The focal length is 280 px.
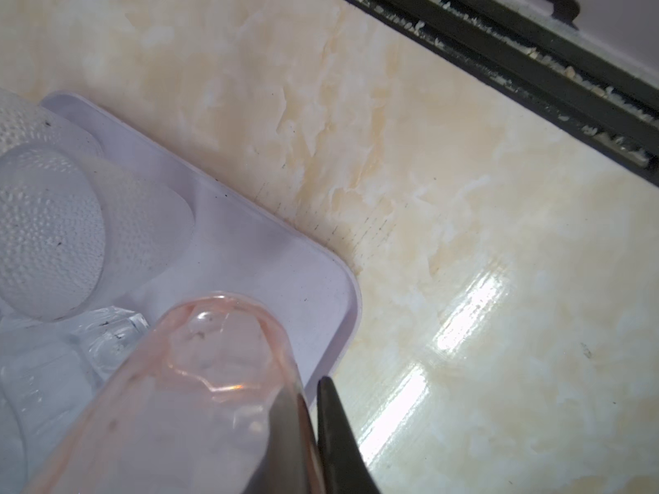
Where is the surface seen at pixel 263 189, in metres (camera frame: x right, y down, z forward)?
(-0.044, -0.036, 0.181)

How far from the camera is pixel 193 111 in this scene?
0.181m

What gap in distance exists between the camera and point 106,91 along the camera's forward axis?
0.187 m

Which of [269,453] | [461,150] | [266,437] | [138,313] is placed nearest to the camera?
[269,453]

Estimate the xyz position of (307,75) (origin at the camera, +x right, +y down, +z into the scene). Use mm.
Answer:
(-14, -101, 170)

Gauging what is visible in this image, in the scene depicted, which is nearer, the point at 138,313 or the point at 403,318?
the point at 403,318

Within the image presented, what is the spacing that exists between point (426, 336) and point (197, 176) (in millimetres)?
178

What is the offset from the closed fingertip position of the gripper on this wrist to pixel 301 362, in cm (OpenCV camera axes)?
(-1.1, 2.5, 9.0)

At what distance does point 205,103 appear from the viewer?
0.589 ft

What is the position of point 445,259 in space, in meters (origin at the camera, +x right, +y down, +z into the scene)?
(0.068, 0.006, 0.172)

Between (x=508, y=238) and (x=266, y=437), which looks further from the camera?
(x=508, y=238)

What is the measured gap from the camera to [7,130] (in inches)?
4.97

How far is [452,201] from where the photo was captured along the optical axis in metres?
0.169

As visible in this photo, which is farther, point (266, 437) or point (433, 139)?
point (433, 139)

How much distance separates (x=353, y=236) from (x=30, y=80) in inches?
10.83

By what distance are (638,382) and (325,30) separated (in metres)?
0.258

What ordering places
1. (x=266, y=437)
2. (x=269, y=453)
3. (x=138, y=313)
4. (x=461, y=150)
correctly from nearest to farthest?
(x=269, y=453) < (x=266, y=437) < (x=461, y=150) < (x=138, y=313)

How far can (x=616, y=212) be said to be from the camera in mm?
160

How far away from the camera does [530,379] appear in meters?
0.174

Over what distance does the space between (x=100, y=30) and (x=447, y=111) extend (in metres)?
0.248

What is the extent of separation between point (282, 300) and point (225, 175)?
0.289 ft

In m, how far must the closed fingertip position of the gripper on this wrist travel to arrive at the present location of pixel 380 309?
0.093

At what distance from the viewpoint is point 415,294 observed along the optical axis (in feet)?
0.579

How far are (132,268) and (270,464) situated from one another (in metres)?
0.112

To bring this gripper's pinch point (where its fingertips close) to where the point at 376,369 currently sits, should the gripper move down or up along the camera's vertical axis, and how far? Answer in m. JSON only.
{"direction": "down", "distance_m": 0.027}

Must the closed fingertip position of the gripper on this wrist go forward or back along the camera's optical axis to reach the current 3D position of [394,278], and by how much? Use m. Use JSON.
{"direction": "forward", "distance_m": 0.081}

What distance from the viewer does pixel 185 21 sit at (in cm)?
17.6
